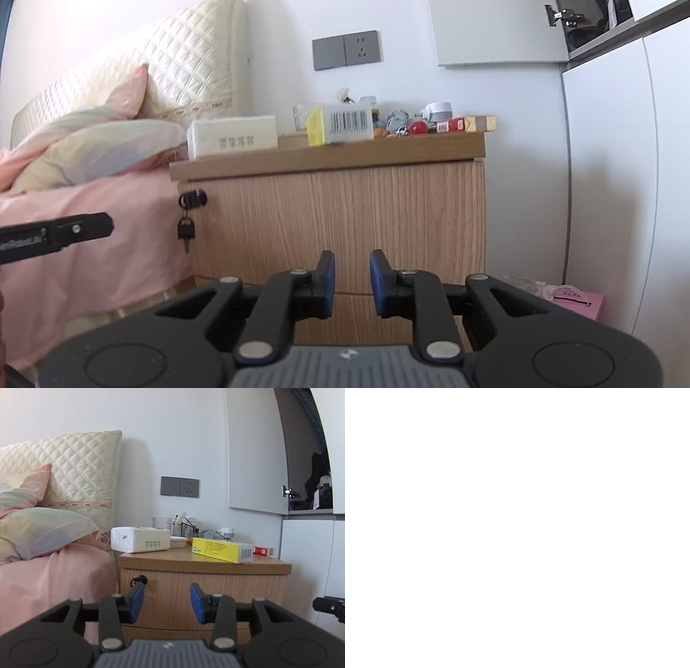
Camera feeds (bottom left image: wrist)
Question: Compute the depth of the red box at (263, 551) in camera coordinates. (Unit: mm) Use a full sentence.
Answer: The red box at (263, 551) is at a depth of 529 mm.

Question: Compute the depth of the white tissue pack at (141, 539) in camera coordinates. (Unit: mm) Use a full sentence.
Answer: The white tissue pack at (141, 539) is at a depth of 445 mm.

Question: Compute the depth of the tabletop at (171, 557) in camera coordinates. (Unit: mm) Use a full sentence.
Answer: The tabletop at (171, 557) is at a depth of 422 mm.

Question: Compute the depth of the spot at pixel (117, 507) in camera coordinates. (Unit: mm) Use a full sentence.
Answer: The spot at pixel (117, 507) is at a depth of 835 mm.

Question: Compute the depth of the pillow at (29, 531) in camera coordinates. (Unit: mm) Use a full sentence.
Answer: The pillow at (29, 531) is at a depth of 338 mm.

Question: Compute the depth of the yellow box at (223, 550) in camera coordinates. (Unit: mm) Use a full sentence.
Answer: The yellow box at (223, 550) is at a depth of 419 mm.

